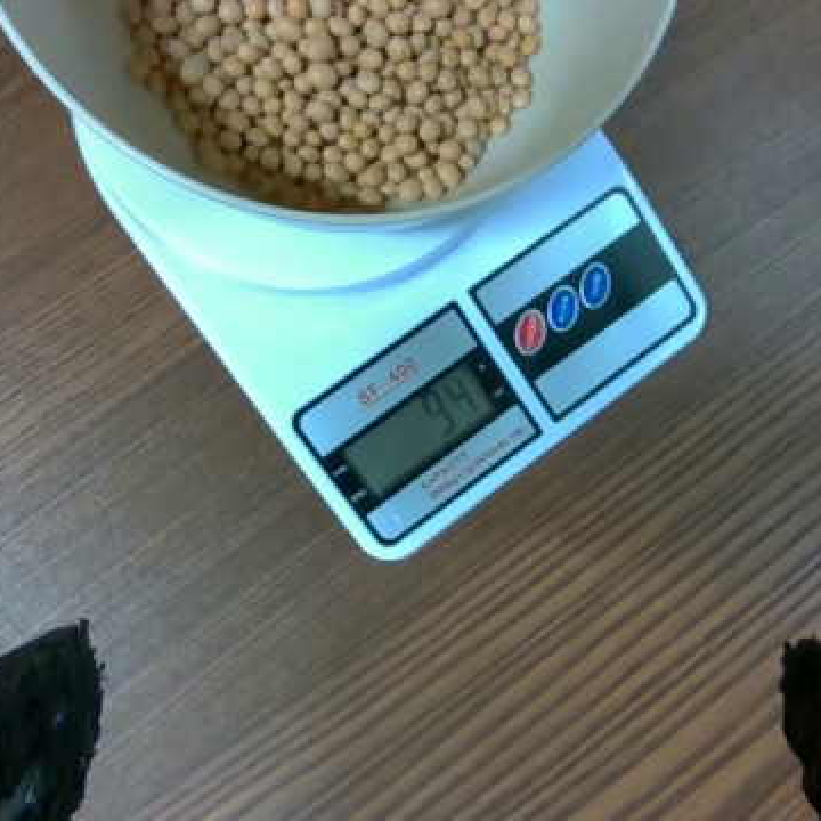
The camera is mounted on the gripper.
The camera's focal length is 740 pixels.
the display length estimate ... 5 centimeters
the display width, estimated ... 2 centimeters
